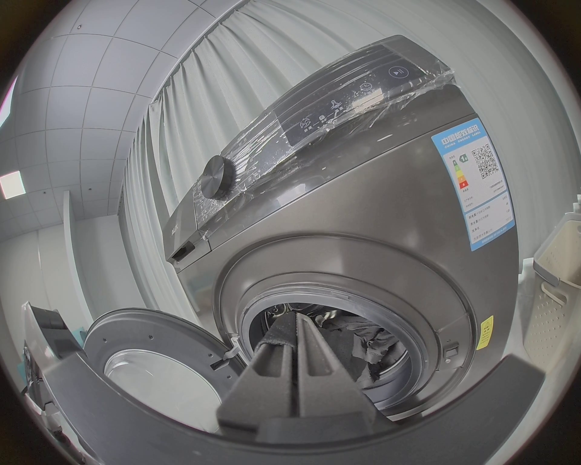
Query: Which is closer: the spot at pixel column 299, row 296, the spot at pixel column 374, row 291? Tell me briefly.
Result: I'd say the spot at pixel column 374, row 291.
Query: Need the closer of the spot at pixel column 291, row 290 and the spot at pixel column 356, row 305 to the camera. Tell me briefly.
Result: That would be the spot at pixel column 356, row 305.
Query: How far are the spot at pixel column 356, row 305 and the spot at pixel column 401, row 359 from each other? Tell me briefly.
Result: About 22.4 cm.
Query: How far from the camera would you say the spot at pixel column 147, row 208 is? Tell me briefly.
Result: Close to 121.8 cm.
